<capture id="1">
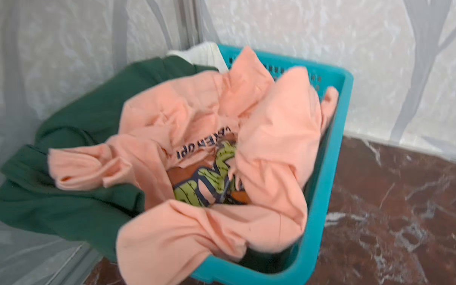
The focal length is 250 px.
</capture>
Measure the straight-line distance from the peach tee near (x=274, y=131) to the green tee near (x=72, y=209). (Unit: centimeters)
Best guess: 17.5 cm.
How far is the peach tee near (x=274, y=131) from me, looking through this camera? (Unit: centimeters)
I'd say 24.3 cm.
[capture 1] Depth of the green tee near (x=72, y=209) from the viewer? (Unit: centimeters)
21.5 cm or so.
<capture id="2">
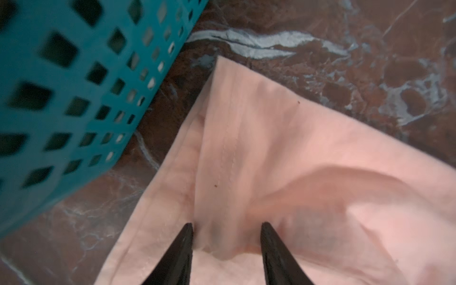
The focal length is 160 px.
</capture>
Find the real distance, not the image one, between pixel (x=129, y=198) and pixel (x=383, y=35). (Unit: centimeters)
The distance is about 20.5 cm.
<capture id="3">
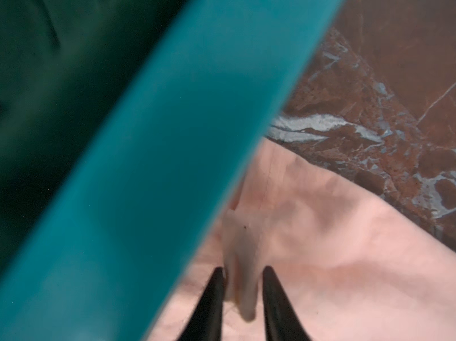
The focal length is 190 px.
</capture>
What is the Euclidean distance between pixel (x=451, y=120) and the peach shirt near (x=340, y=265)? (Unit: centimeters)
My estimate is 12.4 cm.
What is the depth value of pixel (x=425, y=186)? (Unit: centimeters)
Somewhere near 11.8 cm.
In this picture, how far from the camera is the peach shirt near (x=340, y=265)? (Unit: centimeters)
Somewhere near 11.1 cm.
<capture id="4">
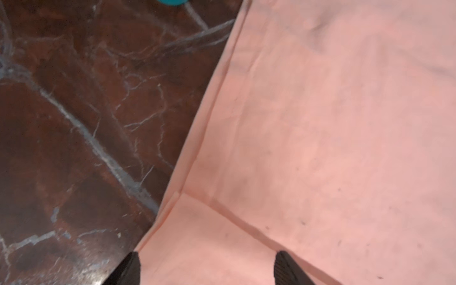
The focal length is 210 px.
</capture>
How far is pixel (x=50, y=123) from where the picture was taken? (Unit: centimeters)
About 12.2 cm from the camera.
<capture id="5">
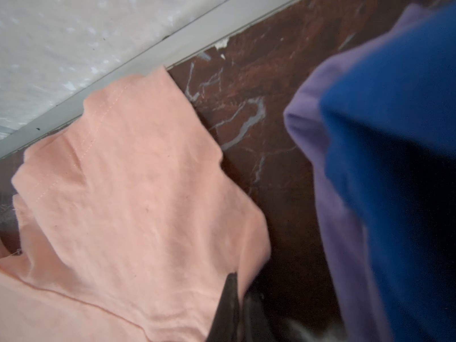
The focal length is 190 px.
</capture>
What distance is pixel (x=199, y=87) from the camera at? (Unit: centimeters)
10.8 cm, roughly.
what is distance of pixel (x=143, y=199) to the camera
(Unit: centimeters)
Looks like 12.0 cm.
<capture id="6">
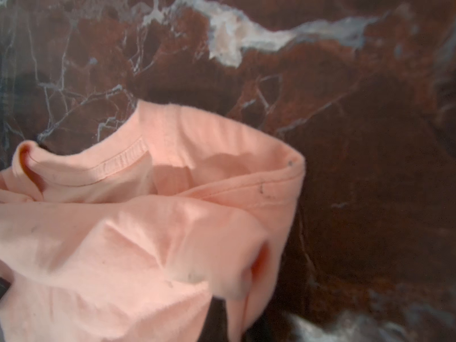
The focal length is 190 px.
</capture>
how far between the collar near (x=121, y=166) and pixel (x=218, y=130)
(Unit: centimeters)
Roughly 8.2 cm.
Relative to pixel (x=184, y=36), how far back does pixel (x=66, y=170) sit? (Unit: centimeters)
About 6.8 cm further away.
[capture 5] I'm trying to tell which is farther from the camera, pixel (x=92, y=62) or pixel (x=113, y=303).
Pixel (x=92, y=62) sits farther back.
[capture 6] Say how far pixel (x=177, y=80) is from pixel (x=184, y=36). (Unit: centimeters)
Around 2.0 cm, point to point.
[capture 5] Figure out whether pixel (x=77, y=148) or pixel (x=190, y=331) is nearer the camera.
Pixel (x=190, y=331) is the nearer one.
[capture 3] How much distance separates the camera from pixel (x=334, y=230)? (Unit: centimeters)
The depth is 11.2 cm.
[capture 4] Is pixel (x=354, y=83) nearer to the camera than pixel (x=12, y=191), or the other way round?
Pixel (x=12, y=191) is in front.
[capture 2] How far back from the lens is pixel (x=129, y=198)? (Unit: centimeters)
10.4 cm or so.
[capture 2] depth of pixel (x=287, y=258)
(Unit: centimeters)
I'd say 6.7 cm.
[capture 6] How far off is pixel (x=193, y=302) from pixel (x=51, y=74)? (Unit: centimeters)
That's roughly 20.4 cm.
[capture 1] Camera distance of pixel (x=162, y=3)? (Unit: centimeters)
Its depth is about 42.9 cm.
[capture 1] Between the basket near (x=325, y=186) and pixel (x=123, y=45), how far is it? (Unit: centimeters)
Just about 31.9 cm.
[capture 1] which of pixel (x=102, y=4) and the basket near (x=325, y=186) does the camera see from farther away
Pixel (x=102, y=4).
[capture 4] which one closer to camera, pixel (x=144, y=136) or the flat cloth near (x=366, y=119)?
Looks like pixel (x=144, y=136).
